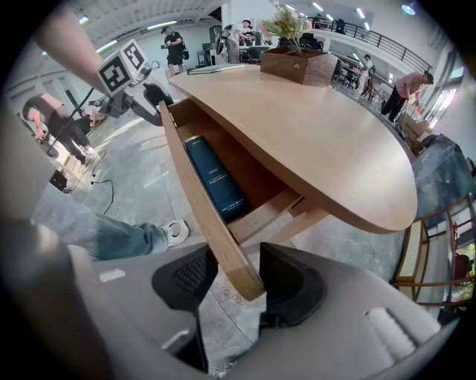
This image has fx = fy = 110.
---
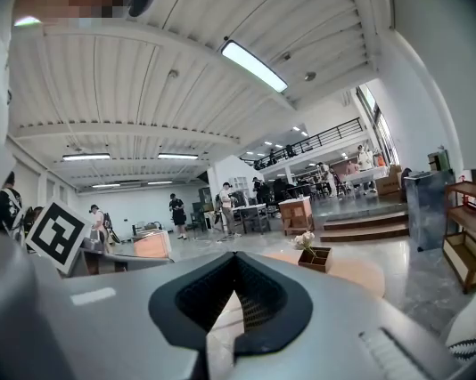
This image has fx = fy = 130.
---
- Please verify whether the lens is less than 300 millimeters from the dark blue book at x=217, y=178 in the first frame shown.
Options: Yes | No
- Yes
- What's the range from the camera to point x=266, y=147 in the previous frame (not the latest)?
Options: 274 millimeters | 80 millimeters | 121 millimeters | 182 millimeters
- 80 millimeters
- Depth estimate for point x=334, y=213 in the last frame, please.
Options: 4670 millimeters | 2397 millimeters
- 2397 millimeters
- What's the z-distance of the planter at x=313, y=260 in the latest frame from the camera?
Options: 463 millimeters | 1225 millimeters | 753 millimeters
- 753 millimeters
